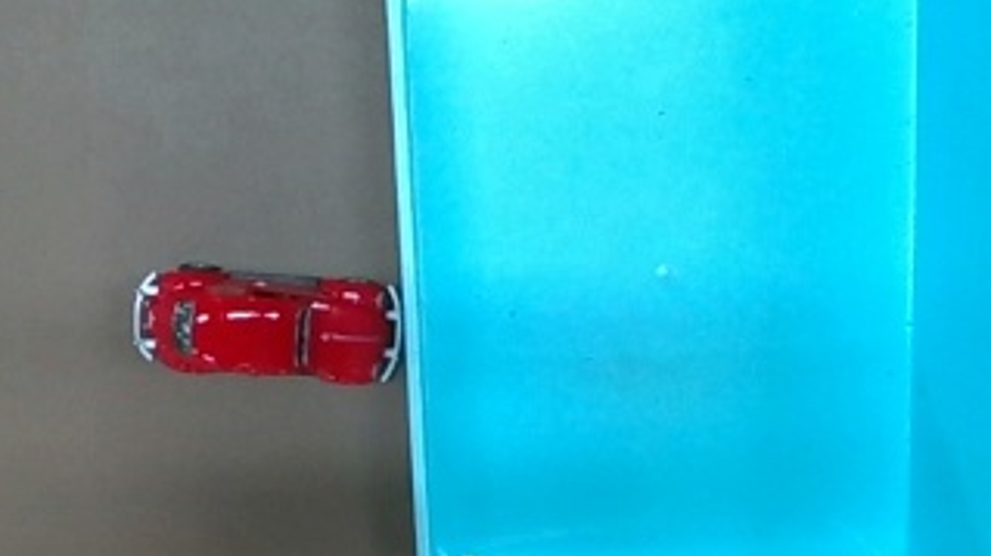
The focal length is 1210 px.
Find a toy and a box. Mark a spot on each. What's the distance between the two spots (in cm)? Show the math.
Toy: pixel (262, 324), depth ≈ 50.1 cm
Box: pixel (989, 284), depth ≈ 47.3 cm
Offset in the image plane ≈ 29.0 cm
Depth offset = 50.1 - 47.3 = 2.8 cm
Straight-line distance = sqrt(offset in the image plane^2 + depth offset^2) = sqrt(29.0^2 + 2.8^2) = 29.1 cm
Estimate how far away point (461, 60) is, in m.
0.518
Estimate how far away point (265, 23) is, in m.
0.519
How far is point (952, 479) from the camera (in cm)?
50.9
